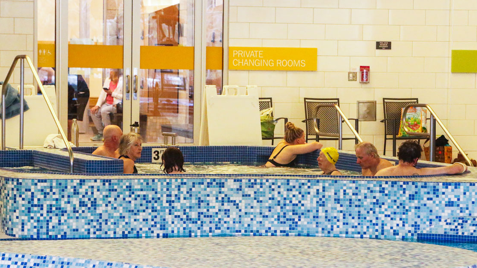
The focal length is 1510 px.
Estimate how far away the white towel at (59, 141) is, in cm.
1593.1
